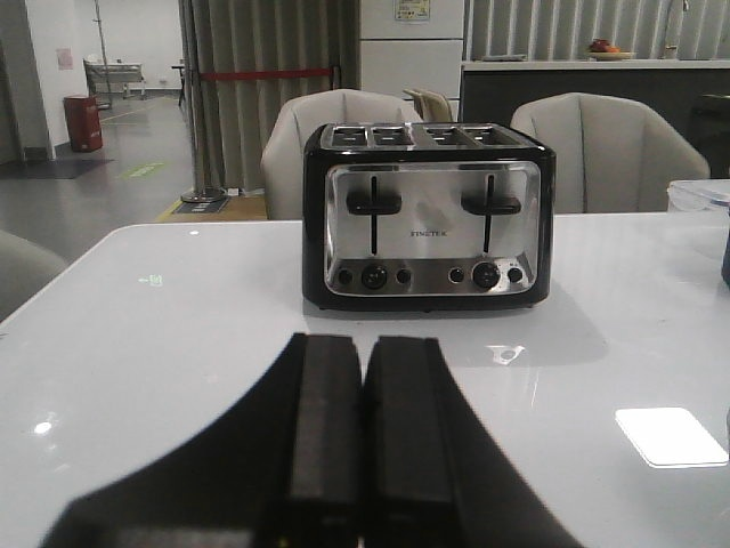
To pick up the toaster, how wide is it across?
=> Measured across, the toaster comes to 25.4 centimeters.
